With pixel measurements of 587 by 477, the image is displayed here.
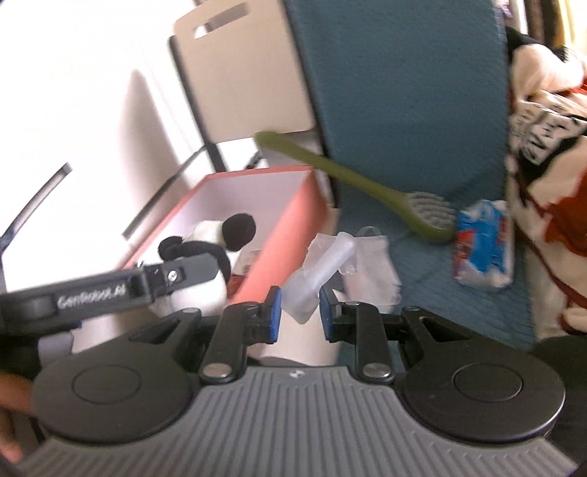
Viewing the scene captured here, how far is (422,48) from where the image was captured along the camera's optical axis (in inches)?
13.36

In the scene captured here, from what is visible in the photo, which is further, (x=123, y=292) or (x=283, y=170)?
(x=283, y=170)

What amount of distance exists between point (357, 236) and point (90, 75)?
74.1cm

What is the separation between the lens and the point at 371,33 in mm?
354

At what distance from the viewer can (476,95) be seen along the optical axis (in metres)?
0.347

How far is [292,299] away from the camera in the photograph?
141 mm

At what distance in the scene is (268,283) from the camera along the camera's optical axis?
40.0 centimetres

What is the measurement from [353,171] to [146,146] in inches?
21.86

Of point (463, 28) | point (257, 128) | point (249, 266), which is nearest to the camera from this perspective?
point (463, 28)

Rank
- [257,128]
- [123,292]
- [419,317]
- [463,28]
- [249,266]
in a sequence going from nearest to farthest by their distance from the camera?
1. [419,317]
2. [123,292]
3. [463,28]
4. [249,266]
5. [257,128]

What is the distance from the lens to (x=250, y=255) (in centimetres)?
54.8

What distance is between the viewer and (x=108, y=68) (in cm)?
48.1

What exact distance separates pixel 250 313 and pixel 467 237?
0.413 meters

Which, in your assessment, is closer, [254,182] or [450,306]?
[450,306]

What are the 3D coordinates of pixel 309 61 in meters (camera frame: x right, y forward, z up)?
(0.020, 0.417, 0.292)

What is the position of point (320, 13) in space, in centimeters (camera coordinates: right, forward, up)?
(3.9, 35.4, 36.0)

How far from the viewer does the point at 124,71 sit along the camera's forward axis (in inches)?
20.78

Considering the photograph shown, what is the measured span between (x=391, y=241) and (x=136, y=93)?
2.424ft

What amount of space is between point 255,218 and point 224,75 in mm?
348

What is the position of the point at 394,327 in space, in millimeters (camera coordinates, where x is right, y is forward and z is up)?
(34, 86, -35)

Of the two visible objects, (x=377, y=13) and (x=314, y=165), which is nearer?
(x=377, y=13)

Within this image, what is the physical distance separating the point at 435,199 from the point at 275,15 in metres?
0.453

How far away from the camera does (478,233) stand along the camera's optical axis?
1.196 feet
